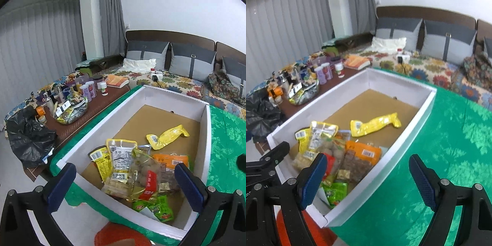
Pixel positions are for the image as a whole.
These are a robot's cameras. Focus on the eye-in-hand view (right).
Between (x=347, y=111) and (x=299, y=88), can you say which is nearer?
(x=347, y=111)

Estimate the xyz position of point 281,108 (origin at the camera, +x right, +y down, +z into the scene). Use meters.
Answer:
(-0.566, -0.091, 0.696)

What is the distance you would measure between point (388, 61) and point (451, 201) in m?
1.10

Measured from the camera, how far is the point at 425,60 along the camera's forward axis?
38.33 inches

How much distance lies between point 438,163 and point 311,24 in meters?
2.71

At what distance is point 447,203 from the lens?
0.06 m

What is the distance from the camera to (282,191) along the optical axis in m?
0.06

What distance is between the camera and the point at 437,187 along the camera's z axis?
0.07m

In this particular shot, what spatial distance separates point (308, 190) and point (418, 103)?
470mm

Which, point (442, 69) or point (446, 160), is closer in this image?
point (446, 160)

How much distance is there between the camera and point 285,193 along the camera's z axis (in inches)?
2.45

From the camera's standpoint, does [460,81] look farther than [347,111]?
Yes

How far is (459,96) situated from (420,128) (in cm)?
31.4

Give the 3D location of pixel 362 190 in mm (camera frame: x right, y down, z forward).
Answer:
(-12, 123, 213)

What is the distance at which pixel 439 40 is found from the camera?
899 millimetres

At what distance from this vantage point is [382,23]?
1.22m

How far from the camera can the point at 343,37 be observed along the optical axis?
133.7 cm
